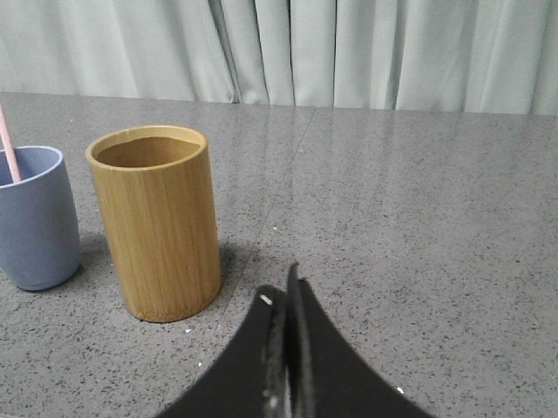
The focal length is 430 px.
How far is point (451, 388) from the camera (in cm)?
27.4
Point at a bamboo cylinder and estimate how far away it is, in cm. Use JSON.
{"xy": [150, 170], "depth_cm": 26.9}
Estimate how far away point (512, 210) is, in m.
0.46
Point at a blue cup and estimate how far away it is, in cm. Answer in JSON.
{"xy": [39, 235], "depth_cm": 33.5}
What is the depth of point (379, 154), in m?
0.59
